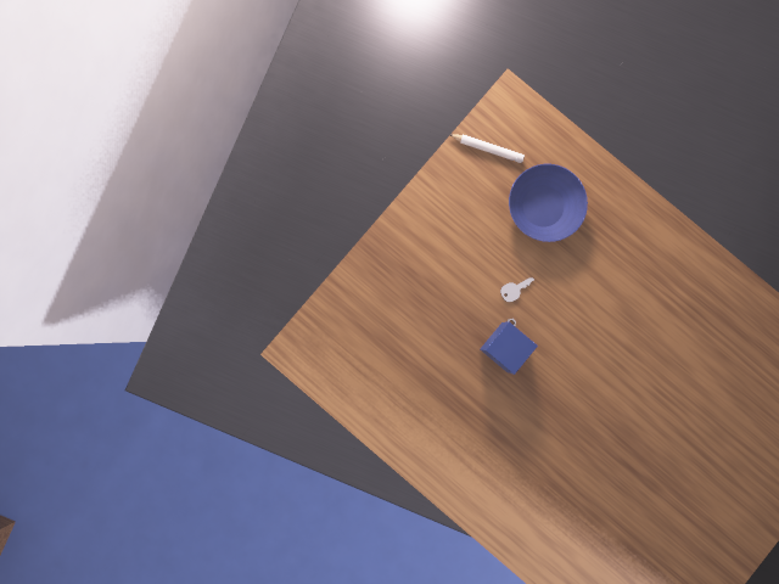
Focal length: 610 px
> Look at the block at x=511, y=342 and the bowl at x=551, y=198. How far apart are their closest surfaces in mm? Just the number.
97
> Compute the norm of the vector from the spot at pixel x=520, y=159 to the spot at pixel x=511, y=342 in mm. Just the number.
209
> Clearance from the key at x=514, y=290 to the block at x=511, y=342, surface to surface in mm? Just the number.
24
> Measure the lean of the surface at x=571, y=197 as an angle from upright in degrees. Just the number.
51
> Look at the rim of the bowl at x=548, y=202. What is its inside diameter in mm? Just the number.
85
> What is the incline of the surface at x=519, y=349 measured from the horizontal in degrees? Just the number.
0
